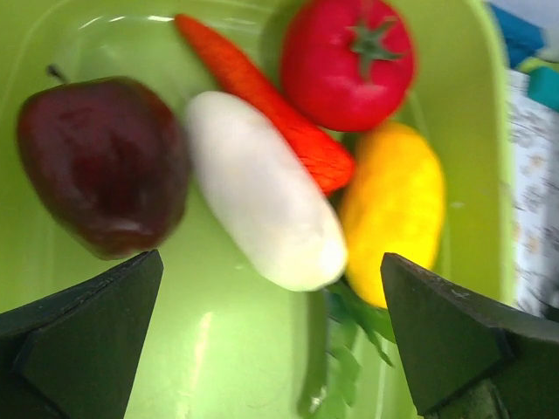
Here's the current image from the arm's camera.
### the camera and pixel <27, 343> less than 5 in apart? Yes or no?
Yes.

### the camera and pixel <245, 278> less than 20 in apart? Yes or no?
Yes.

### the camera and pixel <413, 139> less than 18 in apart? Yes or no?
Yes.

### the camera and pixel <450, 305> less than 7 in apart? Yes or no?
Yes.

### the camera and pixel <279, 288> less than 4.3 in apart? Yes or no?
No.

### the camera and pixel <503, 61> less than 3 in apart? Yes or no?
No.

